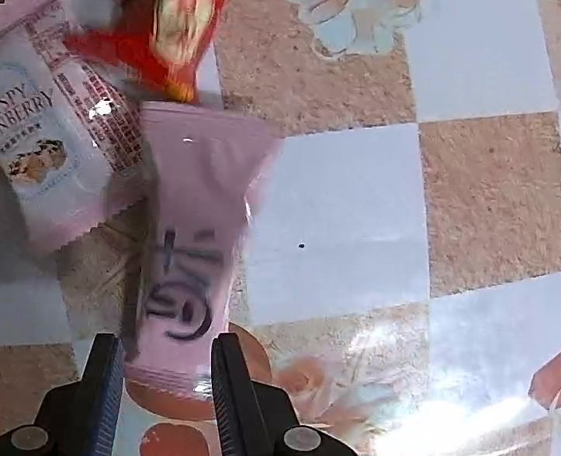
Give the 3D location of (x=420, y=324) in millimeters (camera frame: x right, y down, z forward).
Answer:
(51, 34, 165)

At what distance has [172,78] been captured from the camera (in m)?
0.128

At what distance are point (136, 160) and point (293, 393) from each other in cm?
9.6

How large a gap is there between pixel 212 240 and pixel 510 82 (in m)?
0.121

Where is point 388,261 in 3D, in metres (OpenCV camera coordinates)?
(0.037, 0.011, 0.160)

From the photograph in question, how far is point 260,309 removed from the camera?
15.8 cm

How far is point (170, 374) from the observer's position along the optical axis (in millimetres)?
143

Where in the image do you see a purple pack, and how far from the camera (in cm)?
(197, 238), 13.5 cm

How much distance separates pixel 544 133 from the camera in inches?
6.27

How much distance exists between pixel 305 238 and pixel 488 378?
0.095 metres

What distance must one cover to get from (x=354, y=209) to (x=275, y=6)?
0.070 meters

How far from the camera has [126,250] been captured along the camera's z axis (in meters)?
0.151

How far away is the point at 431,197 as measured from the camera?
0.518ft

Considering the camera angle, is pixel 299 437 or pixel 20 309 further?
pixel 20 309

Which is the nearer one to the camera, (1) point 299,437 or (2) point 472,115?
(1) point 299,437

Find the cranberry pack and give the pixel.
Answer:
(38,129)

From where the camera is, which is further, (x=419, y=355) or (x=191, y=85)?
(x=419, y=355)

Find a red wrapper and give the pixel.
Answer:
(162,5)

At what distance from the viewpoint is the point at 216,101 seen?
0.146 metres

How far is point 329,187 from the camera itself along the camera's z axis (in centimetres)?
15.4
